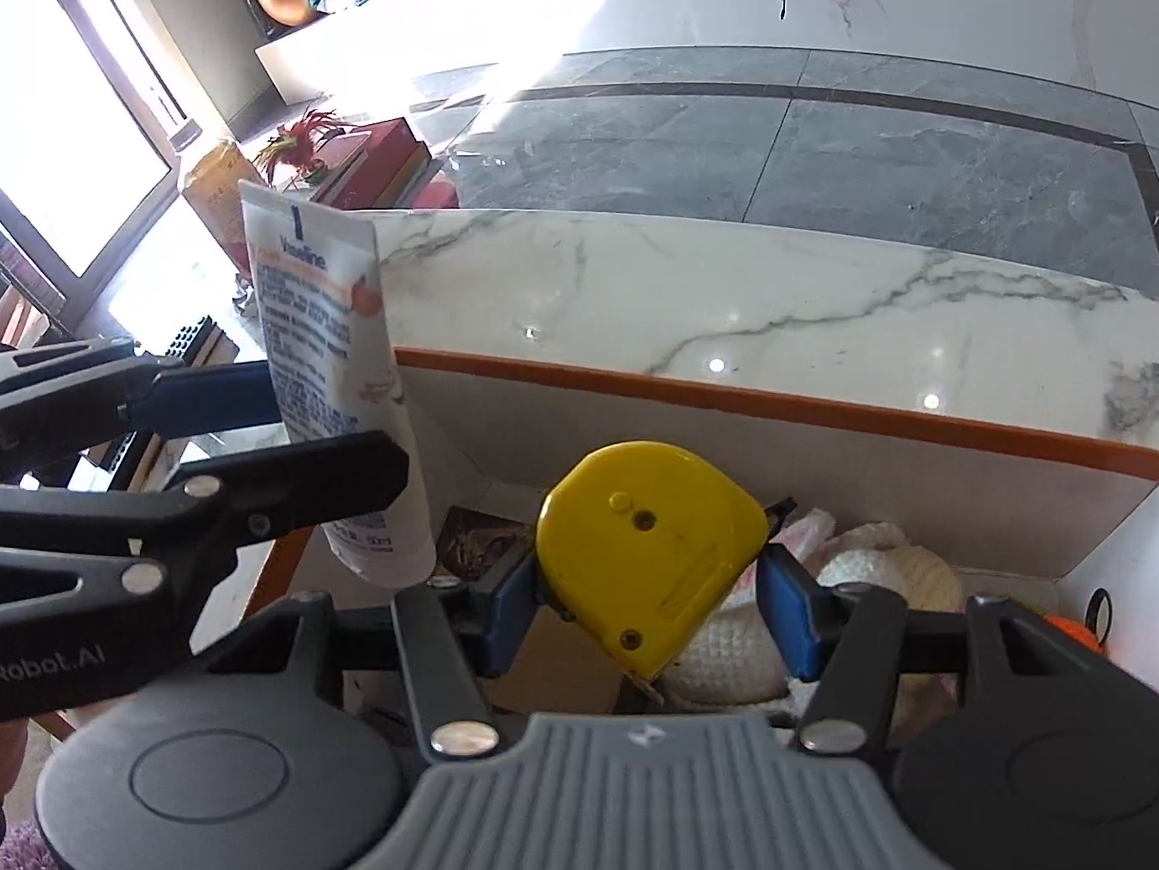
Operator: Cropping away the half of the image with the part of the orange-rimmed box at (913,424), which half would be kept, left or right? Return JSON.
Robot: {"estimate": "left"}
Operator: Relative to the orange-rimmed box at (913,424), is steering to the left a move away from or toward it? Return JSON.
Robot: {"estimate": "away from"}
